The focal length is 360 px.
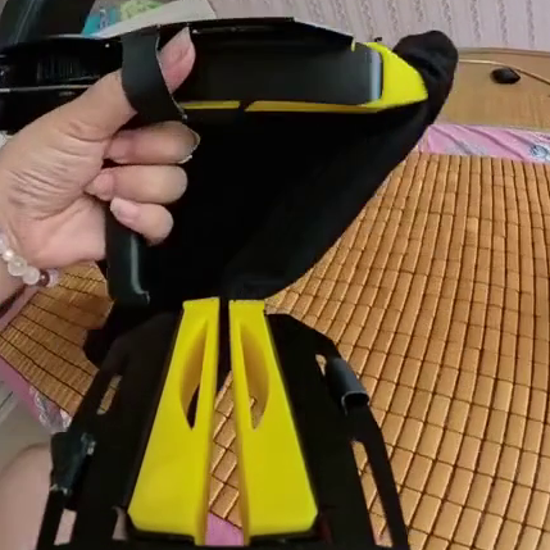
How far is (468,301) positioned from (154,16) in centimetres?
169.7

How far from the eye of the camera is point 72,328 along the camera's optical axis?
0.66 meters

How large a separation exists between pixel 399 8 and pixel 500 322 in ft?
5.00

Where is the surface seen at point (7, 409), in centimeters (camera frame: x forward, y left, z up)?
(117.0, 111.6, -55.8)

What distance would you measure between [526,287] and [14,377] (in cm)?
97.4

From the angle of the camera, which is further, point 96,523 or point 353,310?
point 353,310

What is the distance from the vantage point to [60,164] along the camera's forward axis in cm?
13.1

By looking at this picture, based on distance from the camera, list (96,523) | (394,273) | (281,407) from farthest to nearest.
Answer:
1. (394,273)
2. (281,407)
3. (96,523)

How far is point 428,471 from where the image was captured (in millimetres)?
333

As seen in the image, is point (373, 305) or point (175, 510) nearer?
point (175, 510)

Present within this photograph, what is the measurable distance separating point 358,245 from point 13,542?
683 mm

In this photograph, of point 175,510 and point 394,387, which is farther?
point 394,387

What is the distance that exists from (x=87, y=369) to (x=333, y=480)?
62.0cm

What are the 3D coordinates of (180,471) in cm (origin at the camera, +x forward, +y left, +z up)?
(6.2, 1.8, -3.8)

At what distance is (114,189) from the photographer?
15.1cm

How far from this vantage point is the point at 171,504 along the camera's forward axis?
55mm

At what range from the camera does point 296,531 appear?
0.179ft

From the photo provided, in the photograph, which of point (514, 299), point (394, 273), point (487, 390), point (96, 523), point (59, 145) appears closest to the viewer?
point (96, 523)

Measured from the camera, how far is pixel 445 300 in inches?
18.98

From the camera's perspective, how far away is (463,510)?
0.954 feet

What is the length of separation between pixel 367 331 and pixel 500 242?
27.2cm

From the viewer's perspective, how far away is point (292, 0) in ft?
4.76

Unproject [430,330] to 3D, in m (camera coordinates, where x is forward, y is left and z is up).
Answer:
(0.457, -0.208, -0.070)
